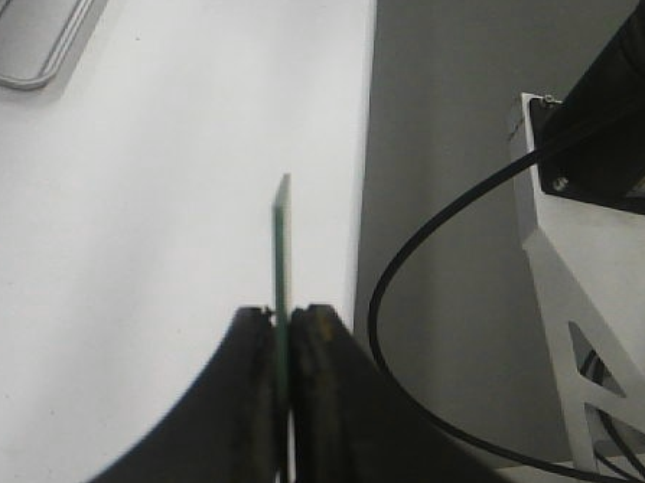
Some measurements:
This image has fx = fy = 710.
How much distance separates the camera from pixel (433,276), in centimetres? Digits only.
134.9
How much distance separates the camera from pixel (619,144), in centimetres? Digits only.
40.9
How much distance separates the camera from pixel (88,204), in centimetres? Digits only.
34.9
How much distance separates the camera from pixel (416,142), in centimetres? Digits only.
154.8
How much distance separates the camera from pixel (602,349), in centimetres? Digits only.
43.0
How much distance separates the camera from pixel (19,182), in centimetres? Digits only.
34.4
